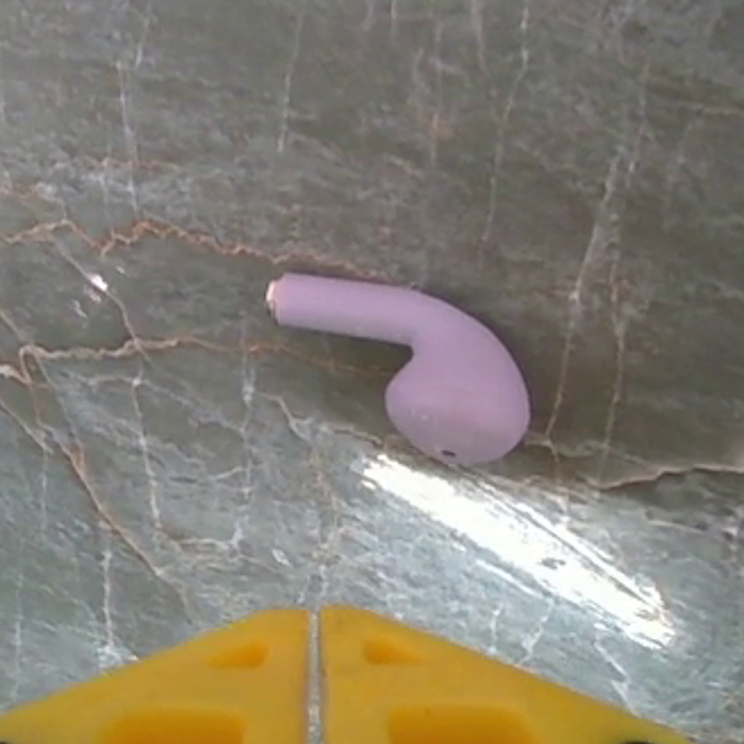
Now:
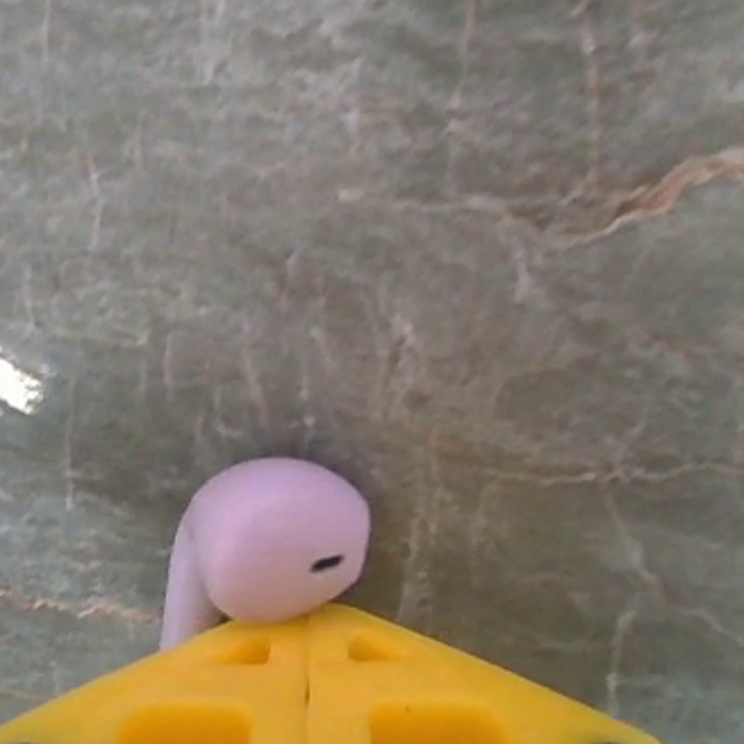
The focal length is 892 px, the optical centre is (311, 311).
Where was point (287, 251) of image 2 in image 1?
out of view
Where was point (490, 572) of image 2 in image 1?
[682, 214]
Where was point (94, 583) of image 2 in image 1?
[293, 228]
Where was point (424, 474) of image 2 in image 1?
[630, 109]
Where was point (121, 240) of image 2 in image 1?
out of view
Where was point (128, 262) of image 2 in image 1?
out of view
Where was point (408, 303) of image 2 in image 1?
out of view
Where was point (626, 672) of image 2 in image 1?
out of view
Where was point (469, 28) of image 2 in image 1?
out of view
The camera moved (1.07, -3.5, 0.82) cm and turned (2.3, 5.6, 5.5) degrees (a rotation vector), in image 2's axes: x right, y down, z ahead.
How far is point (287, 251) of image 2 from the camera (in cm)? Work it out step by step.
Same point in image 1: out of view, so can't triangulate
Depth ~ 8.2 cm
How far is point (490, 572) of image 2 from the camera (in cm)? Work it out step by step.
Same point in image 1: (682, 214)
Lens distortion: small
Corrected for the turn = (682, 214) rotated by (-2.3, -5.6, -5.5) degrees = (573, 223)
Disparity in y = 223 - 572 = -349 px
Pixels from centre = 223 - 311 = -88 px
Depth = (focal length * move down - pixels from centre * move ahead) / disparity = (892 * (-3.5) - (-88) * 0.82) / (-349) = (-3122 - (-72.16)) / (-349) = -3049.84 / (-349) = 8.7 cm
